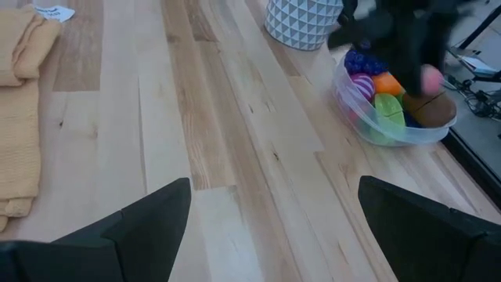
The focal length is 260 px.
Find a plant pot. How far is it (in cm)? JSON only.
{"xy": [301, 19], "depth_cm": 42.7}
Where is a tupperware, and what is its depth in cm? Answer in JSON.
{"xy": [395, 117], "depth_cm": 33.9}
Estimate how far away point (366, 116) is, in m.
0.335
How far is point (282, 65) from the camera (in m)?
0.430
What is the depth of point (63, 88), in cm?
28.7
